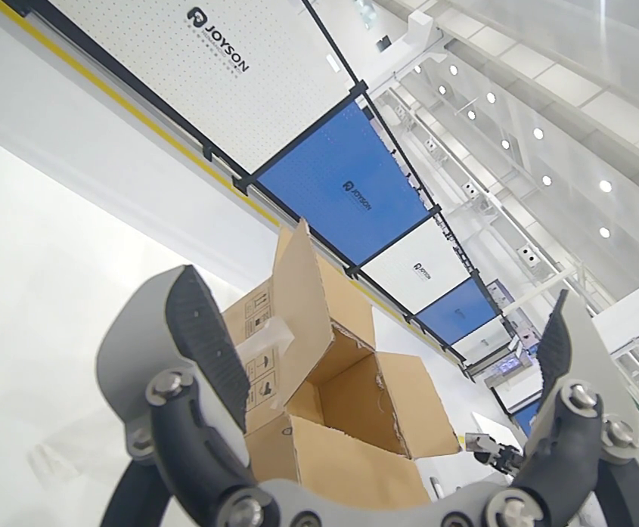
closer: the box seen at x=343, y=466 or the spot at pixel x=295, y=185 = The box seen at x=343, y=466
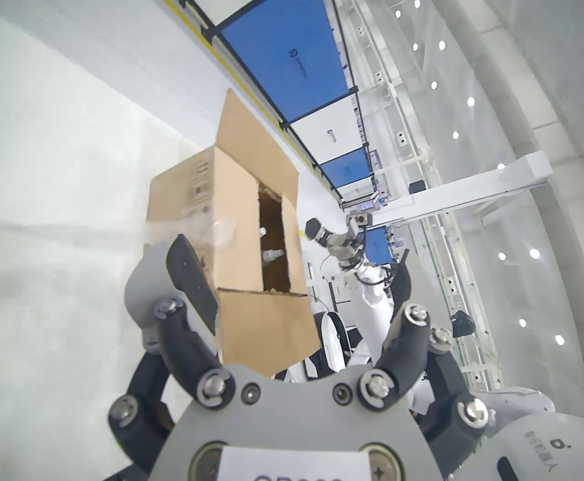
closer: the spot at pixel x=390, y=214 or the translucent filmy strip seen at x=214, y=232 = The translucent filmy strip seen at x=214, y=232
